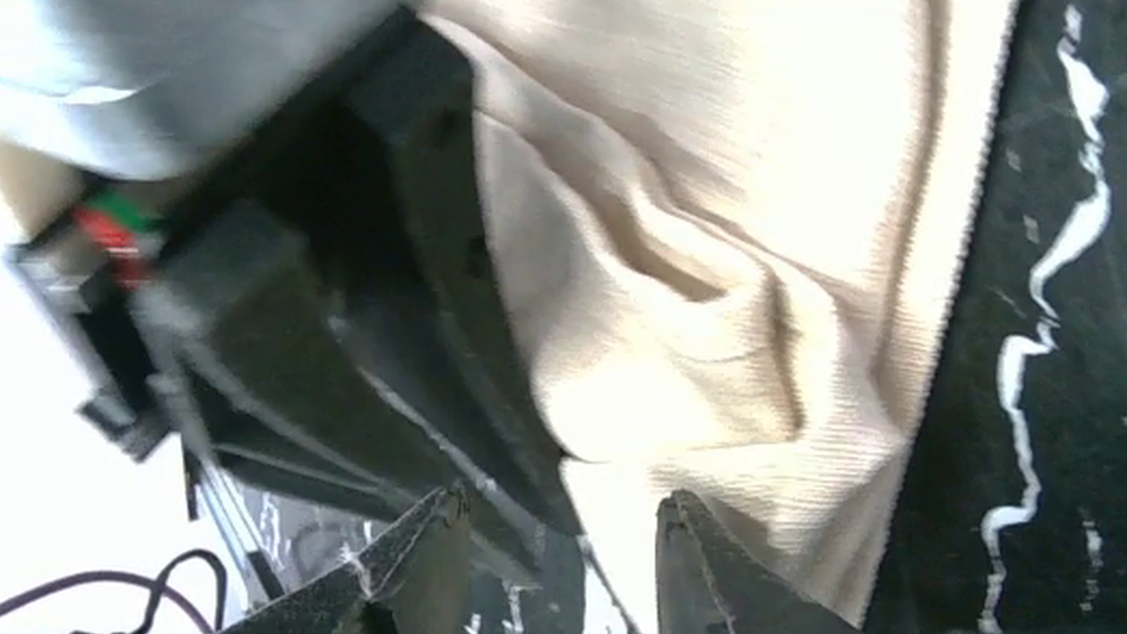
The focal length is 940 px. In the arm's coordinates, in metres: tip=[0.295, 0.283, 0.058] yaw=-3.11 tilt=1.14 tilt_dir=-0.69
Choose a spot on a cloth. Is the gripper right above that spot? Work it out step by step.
Cloth: at (727, 26)
Where the gripper would land: (708, 476)
Error right in the image ≈ -0.003 m
Error up in the image ≈ 0.076 m
Image right, in the arm's axes = (cos(yaw), sin(yaw)) = (cos(-3.11), sin(-3.11)) = (-1.000, -0.032)
Image up, in the arm's axes = (-sin(yaw), cos(yaw)) = (0.032, -1.000)
Move = error right × image right + error up × image up = -0.003 × (-1.000, -0.032) + 0.076 × (0.032, -1.000) = (0.005, -0.076) m
Goal = tip + move = (0.295, 0.283) + (0.005, -0.076) = (0.300, 0.207) m
Distance to move = √(0.005² + (-0.076)²) = 0.076 m
Lined up (within 0.02 m)? 0.076 ≥ 0.02, so no
